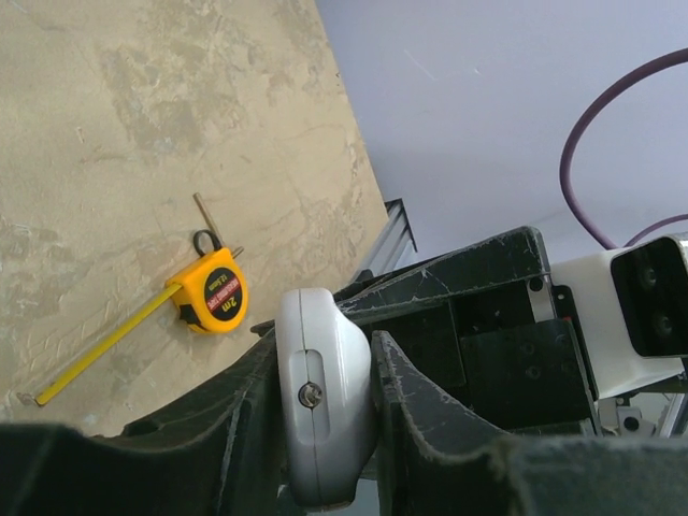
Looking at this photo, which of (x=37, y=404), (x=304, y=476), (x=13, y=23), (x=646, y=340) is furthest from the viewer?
(x=13, y=23)

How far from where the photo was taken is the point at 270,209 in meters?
0.447

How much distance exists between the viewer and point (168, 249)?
33.0cm

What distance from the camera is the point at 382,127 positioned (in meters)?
0.715

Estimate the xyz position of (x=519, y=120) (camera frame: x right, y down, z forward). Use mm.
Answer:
(248, -193, 644)

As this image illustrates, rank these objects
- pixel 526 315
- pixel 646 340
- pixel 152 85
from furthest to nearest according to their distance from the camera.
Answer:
1. pixel 152 85
2. pixel 526 315
3. pixel 646 340

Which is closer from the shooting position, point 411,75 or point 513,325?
point 513,325

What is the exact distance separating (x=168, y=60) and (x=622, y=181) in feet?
1.972

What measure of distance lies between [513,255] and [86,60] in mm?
285

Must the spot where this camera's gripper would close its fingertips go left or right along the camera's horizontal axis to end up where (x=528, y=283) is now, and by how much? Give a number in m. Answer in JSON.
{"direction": "right", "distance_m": 0.083}

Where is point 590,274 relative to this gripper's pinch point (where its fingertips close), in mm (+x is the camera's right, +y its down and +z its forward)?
(109, -18, 45)

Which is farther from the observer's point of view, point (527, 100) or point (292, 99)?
point (527, 100)

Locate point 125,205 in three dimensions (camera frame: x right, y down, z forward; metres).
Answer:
(-0.143, -0.034, 0.304)

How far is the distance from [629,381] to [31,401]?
274mm

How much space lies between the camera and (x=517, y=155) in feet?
2.194

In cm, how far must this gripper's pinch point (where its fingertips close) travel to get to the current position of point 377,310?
4.6

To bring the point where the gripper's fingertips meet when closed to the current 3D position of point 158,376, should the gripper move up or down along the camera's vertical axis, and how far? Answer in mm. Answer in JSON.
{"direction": "down", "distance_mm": 53}

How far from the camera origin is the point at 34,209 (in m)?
0.254

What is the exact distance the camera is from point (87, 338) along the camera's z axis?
0.881 feet

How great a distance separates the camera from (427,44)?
0.637 meters

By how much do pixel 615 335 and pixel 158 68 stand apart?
34.6cm

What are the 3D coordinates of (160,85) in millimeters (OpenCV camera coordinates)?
(-137, -129, 348)

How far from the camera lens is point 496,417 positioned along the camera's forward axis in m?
0.184

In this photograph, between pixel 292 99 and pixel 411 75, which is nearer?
pixel 292 99

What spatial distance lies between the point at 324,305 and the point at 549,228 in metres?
0.687

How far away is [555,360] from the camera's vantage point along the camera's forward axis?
18.1 cm

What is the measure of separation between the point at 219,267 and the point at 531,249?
0.756 feet
